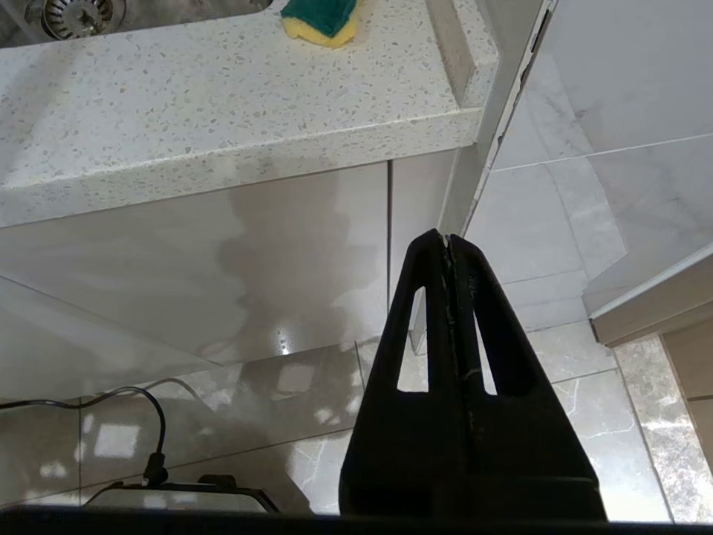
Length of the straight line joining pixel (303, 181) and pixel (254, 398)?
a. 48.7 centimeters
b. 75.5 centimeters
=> b
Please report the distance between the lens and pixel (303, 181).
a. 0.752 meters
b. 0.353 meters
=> b
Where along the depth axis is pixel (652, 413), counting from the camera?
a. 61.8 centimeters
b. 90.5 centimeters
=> b
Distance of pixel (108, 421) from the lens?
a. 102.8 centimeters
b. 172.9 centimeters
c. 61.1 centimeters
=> a
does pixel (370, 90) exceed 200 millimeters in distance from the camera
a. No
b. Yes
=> b
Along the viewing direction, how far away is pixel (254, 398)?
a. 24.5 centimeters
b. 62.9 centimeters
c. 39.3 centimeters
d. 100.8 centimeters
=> d
